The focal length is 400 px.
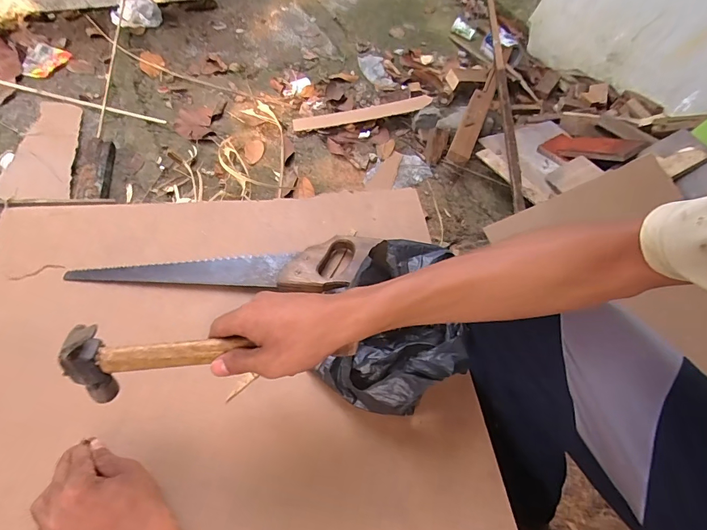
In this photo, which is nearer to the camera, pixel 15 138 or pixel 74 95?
pixel 15 138

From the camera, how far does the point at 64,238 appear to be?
577 mm

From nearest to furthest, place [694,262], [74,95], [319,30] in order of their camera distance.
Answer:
1. [694,262]
2. [74,95]
3. [319,30]

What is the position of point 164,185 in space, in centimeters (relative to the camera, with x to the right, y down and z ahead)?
(-50.2, -21.0, 106.6)

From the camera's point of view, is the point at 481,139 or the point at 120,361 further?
the point at 481,139

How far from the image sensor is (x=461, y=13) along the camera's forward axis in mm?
2069

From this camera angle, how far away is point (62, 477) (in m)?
0.37

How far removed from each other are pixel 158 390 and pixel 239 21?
1694 millimetres

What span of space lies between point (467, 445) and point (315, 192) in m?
0.84

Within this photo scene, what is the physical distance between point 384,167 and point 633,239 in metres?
0.94

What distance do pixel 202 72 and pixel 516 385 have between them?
1429mm

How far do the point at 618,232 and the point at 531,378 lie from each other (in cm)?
17.6

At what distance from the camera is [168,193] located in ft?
3.48

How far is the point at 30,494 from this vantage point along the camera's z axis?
38.9 cm

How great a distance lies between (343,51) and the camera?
1.61m

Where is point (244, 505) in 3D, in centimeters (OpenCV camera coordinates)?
(-10.9, 24.0, 40.1)

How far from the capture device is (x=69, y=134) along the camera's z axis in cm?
115.3

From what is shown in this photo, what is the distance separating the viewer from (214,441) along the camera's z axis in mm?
436

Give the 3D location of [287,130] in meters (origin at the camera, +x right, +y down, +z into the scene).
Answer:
(-0.211, -0.430, 1.280)

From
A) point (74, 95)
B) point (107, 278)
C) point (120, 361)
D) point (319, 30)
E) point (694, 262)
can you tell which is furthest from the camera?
point (319, 30)

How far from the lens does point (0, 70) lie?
131.0 cm

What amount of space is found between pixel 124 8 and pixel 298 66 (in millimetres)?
666
